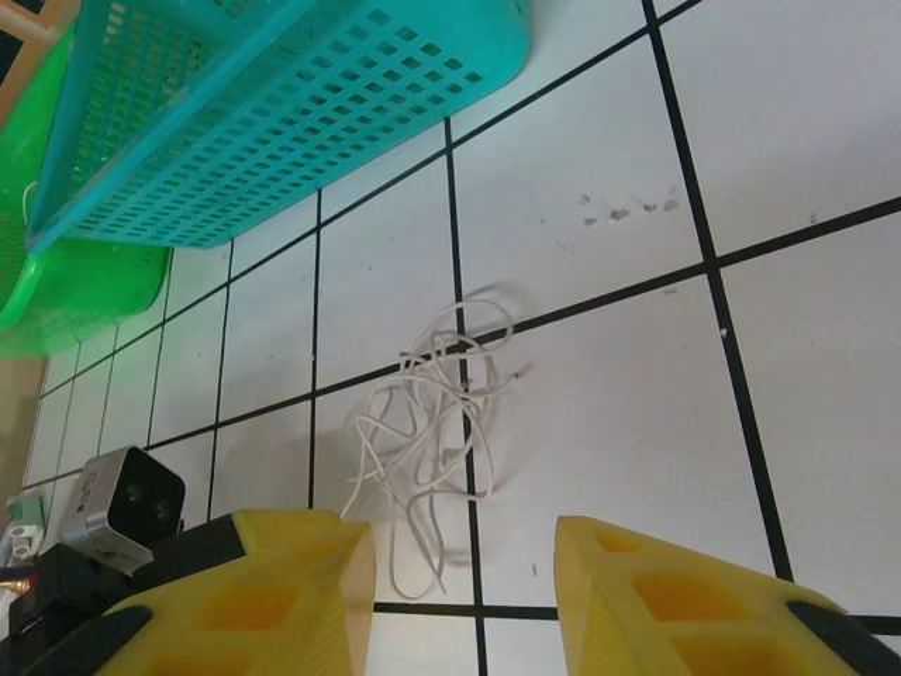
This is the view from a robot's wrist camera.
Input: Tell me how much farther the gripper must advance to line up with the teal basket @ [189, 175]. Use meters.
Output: around 0.222 meters
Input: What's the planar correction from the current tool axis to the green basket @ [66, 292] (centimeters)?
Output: 27.9 centimeters left and 7.1 centimeters down
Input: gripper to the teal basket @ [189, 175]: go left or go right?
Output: left
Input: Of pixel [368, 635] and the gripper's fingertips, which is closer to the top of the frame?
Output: the gripper's fingertips
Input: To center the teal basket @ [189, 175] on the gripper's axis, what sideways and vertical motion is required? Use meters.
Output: 0.136 meters left and 0.024 meters up
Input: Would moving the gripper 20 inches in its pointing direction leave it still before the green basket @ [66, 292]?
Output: nope
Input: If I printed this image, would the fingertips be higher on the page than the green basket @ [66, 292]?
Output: nope
